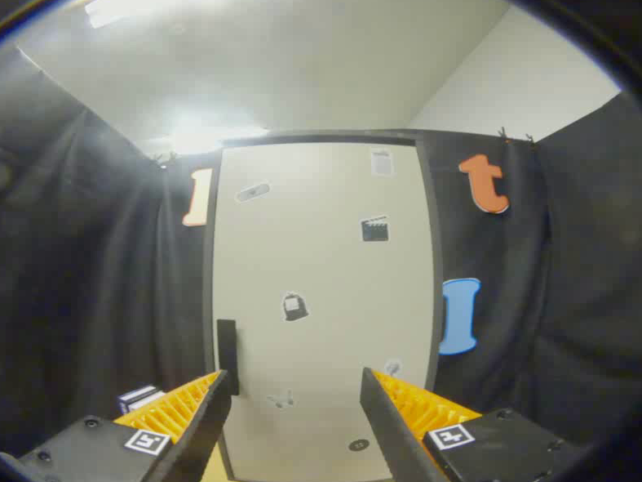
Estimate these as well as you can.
### At what distance from the camera does pixel (444, 140) appear in inches?
approx. 38.2 in

### Distance of pixel (467, 142) from the lens in inches?
approx. 37.2 in

### Check whether pixel (206, 157) lies at a greater depth than pixel (144, 182).
yes

